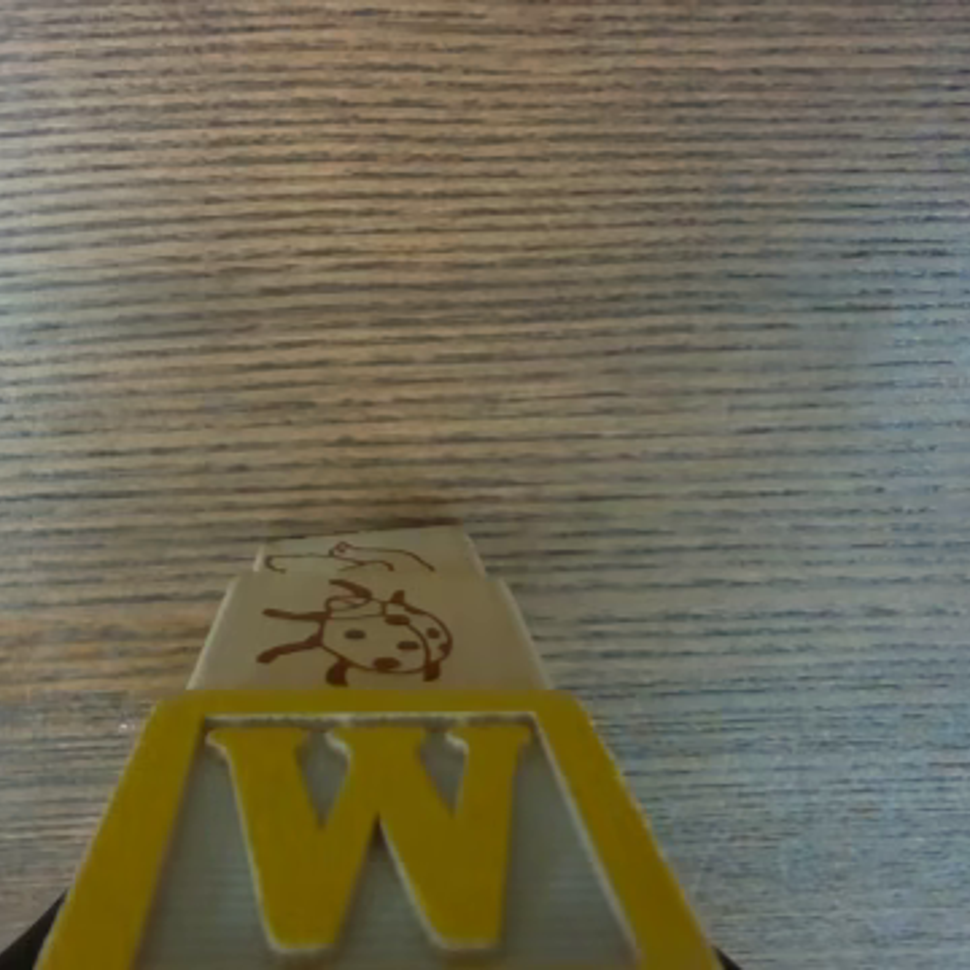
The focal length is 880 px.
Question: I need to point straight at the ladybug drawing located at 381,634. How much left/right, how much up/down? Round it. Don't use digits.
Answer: Right zero centimetres and up two centimetres.

